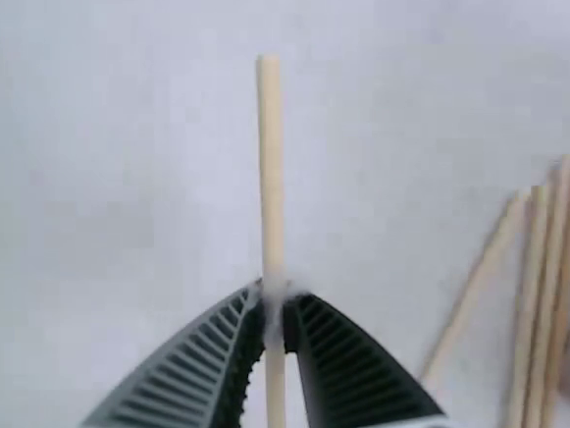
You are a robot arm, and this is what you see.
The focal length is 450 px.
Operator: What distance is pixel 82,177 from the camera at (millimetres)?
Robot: 205 millimetres
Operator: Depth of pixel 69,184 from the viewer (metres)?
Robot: 0.206 metres
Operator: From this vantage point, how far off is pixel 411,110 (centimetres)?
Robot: 19.4 centimetres
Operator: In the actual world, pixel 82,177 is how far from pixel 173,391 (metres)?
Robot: 0.143 metres
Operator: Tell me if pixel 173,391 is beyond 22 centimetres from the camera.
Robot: no
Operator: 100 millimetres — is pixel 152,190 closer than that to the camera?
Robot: no
